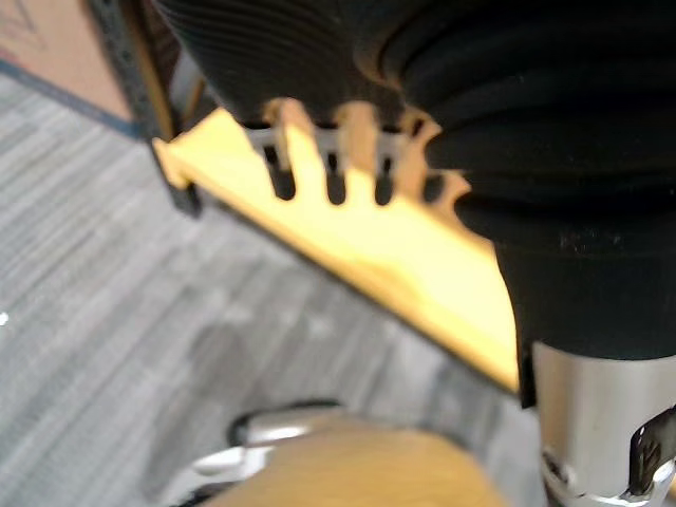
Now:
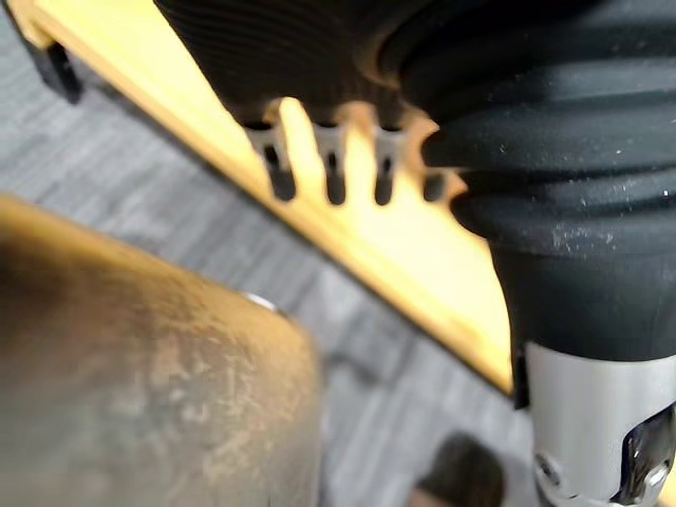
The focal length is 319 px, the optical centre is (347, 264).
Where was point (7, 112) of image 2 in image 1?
[148, 232]
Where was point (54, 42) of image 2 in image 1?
[190, 182]
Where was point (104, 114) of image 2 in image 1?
[217, 224]
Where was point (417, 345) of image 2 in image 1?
[503, 406]
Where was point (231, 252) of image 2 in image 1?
[321, 328]
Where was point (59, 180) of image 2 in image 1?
[188, 281]
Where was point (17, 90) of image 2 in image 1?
[154, 214]
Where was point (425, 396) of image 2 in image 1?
[519, 461]
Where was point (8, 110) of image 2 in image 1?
[149, 230]
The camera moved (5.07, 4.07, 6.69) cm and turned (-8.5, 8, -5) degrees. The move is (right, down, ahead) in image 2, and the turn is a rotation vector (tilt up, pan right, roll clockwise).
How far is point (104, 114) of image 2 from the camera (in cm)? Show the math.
In image 1: (217, 224)
Lens distortion: small
With the camera's turn undone = (217, 224) rotated by (8.5, -8, 5) degrees = (163, 155)
Shift in x = 163 - 104 = 59 px
Pixels from centre = 163 - 347 = -184 px
Depth = (focal length * move right - pixels from centre * move ahead) / shift = (319 * 5.07 - (-184) * 6.69) / 59 = (1617.33 - (-1230.96)) / 59 = 2848.29 / 59 = 48.3 cm
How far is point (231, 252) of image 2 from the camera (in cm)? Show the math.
In image 1: (321, 328)
Lens distortion: small
With the camera's turn undone = (321, 328) rotated by (8.5, -8, 5) degrees = (273, 276)
Shift in x = 273 - 231 = 42 px
Pixels from centre = 273 - 347 = -74 px
Depth = (focal length * move right - pixels from centre * move ahead) / shift = (319 * 5.07 - (-74) * 6.69) / 42 = (1617.33 - (-495.06)) / 42 = 2112.39 / 42 = 50.3 cm
